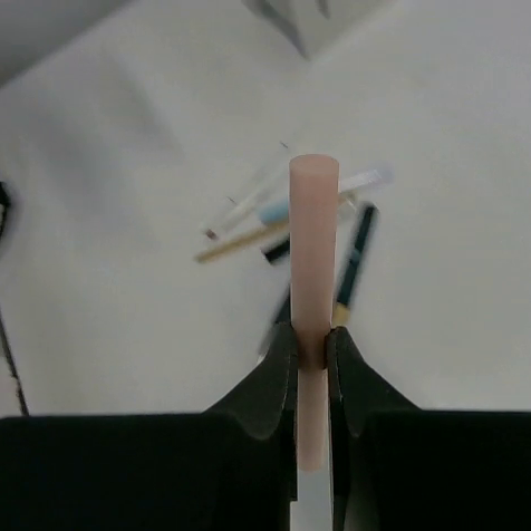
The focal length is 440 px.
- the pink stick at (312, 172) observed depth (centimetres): 11
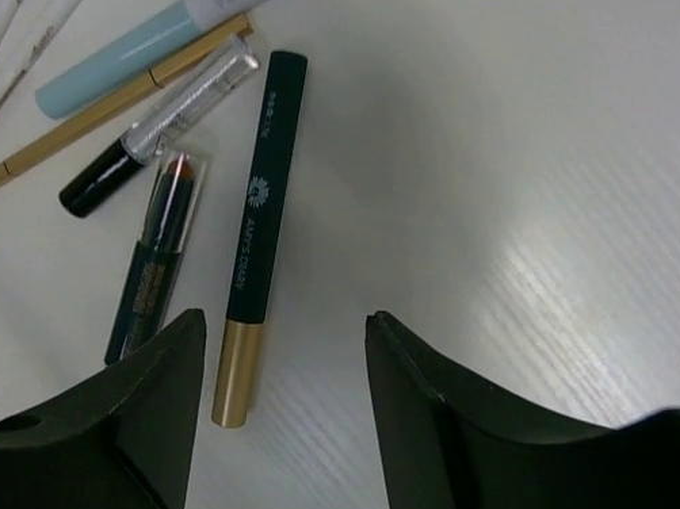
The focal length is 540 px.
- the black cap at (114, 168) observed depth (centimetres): 20
